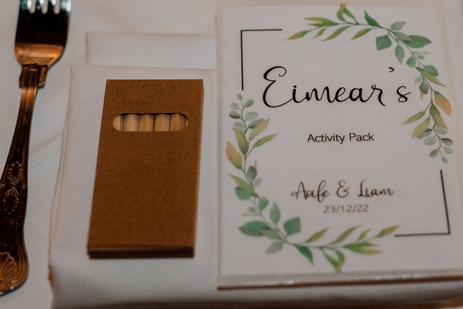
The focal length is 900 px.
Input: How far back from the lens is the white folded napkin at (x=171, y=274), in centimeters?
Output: About 37.5 cm.
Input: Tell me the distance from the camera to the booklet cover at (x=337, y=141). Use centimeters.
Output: About 41.3 cm.
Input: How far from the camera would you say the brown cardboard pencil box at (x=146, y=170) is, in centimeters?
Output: About 39.0 cm.
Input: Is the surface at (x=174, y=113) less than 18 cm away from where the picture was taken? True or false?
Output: False.
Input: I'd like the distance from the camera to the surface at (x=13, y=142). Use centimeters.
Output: About 41.4 cm.
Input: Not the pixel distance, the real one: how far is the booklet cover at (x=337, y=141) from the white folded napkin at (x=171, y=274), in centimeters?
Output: About 9.4 cm.
